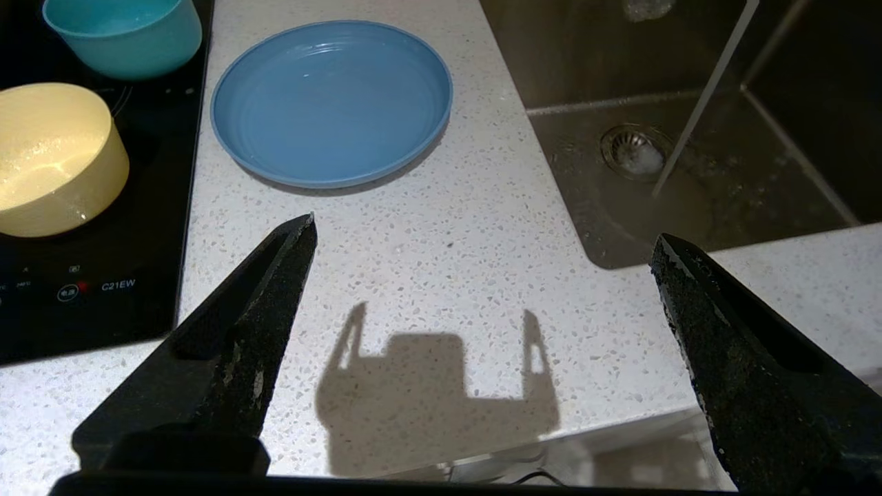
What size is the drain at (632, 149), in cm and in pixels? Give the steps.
Physical span ≈ 10.2 cm
Edges: (603, 136), (663, 164)
Span in the image = sqrt((663 - 603)^2 + (164 - 136)^2) = 66 px
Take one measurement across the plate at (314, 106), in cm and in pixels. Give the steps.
Physical span ≈ 19.7 cm
Edges: (211, 118), (452, 91)
Span in the image = sqrt((452 - 211)^2 + (118 - 91)^2) = 243 px
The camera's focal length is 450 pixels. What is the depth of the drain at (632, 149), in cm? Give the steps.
Distance = focal length * physical span / span in the image = 450 * 10.2 / 66 = 69.5 cm
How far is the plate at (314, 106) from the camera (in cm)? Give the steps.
Distance = focal length * physical span / span in the image = 450 * 19.7 / 243 = 36.5 cm
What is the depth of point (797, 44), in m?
0.68
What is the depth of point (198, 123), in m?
0.39
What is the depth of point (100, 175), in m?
0.31
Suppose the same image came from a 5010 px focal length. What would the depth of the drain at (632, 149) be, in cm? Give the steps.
Distance = focal length * physical span / span in the image = 5010 * 10.2 / 66 = 774.3 cm
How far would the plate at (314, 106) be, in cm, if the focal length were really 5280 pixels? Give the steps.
Distance = focal length * physical span / span in the image = 5280 * 19.7 / 243 = 428.0 cm
